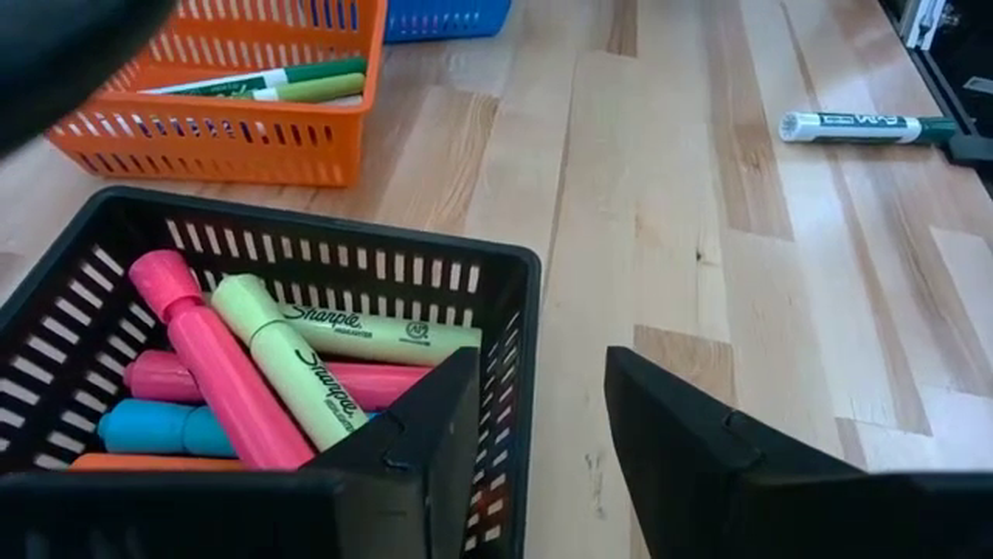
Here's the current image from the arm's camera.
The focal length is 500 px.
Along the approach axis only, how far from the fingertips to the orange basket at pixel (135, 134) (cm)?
12.4 cm
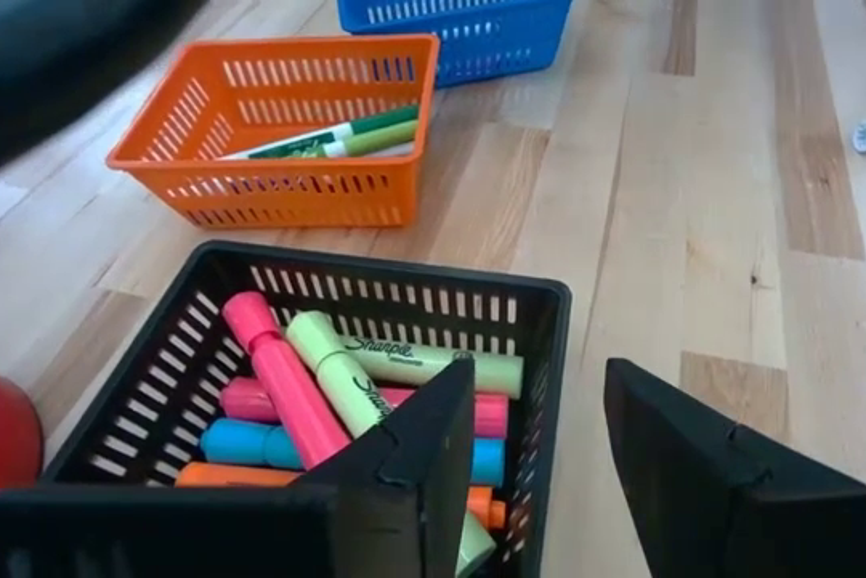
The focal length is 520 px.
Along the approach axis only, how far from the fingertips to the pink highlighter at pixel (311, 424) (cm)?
6.1 cm
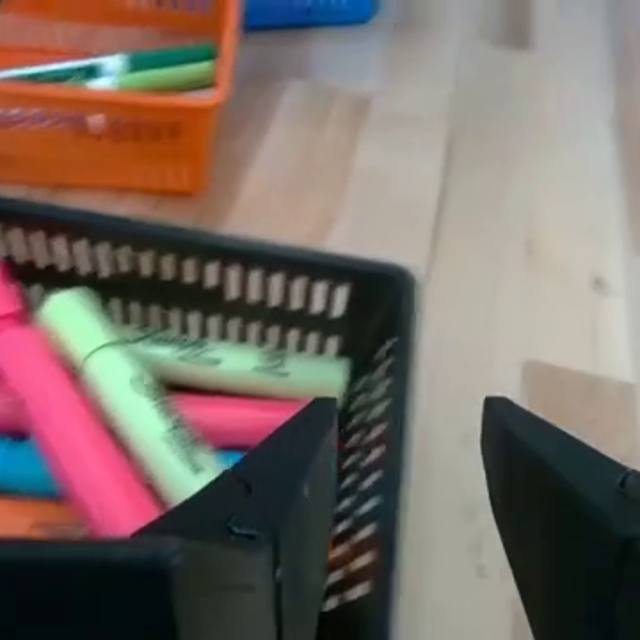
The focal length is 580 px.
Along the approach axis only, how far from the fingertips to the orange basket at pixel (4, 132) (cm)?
12.9 cm
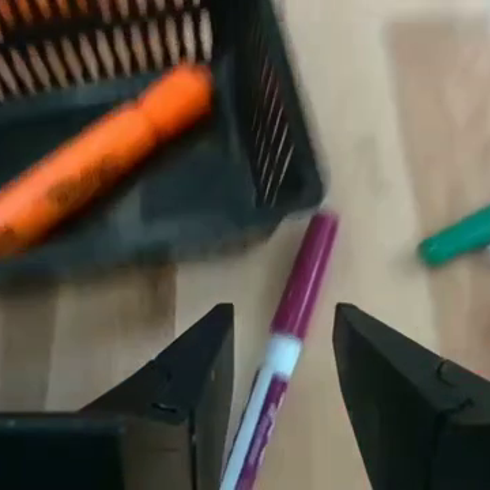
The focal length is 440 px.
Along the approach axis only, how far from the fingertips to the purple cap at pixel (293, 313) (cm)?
2.8 cm
